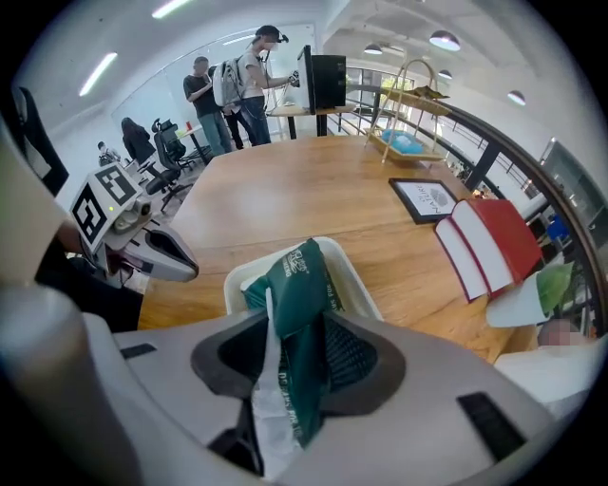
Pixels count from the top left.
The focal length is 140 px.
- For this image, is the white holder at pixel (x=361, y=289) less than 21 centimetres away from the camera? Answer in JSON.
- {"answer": true}
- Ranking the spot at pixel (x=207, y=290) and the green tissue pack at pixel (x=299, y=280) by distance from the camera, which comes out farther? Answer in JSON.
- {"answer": "spot at pixel (x=207, y=290)"}
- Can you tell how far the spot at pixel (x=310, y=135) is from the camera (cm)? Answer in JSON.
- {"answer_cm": 246.9}
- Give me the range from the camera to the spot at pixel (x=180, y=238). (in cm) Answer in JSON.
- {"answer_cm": 19.6}
